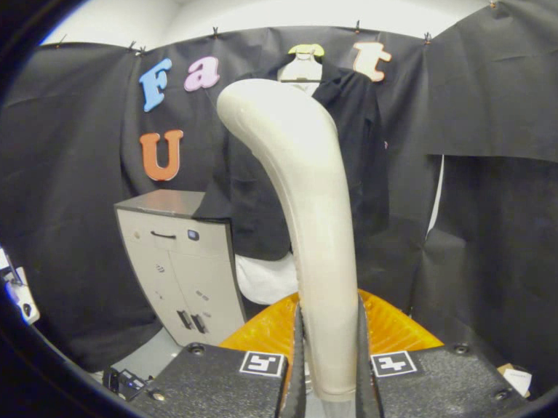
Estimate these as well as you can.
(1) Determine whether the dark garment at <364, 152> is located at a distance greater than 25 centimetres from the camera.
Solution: yes
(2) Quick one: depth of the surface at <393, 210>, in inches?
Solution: 40.3 inches
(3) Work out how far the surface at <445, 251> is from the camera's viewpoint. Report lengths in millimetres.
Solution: 843 millimetres
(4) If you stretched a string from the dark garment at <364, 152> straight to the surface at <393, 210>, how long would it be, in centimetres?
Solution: 59.1 centimetres
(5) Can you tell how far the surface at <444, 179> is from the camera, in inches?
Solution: 35.5 inches
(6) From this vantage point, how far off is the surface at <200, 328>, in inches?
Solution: 33.1 inches
